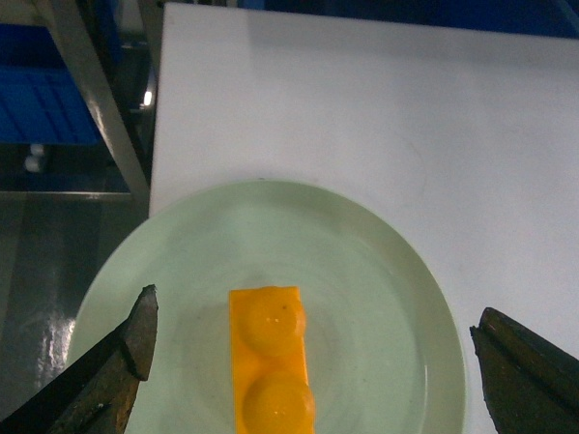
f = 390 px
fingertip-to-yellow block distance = 0.050 m
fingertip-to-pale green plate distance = 0.115 m
